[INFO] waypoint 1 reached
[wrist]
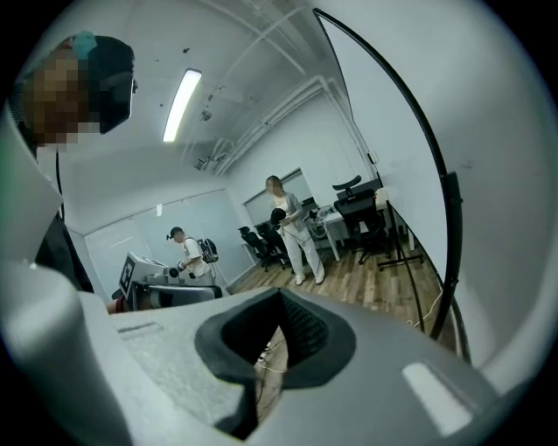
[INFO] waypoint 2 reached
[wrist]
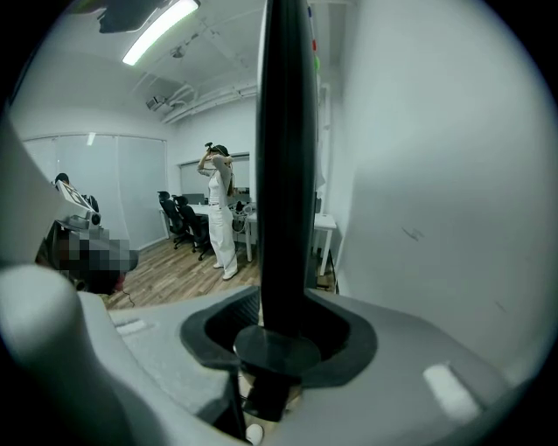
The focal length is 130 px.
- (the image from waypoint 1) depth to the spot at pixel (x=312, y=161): 2.7 m
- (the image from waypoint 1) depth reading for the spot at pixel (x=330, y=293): 1.8 m
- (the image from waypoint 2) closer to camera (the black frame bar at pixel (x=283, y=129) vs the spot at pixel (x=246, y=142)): The black frame bar at pixel (x=283, y=129)
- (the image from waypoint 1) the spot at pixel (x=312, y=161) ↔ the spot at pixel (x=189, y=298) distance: 3.1 m
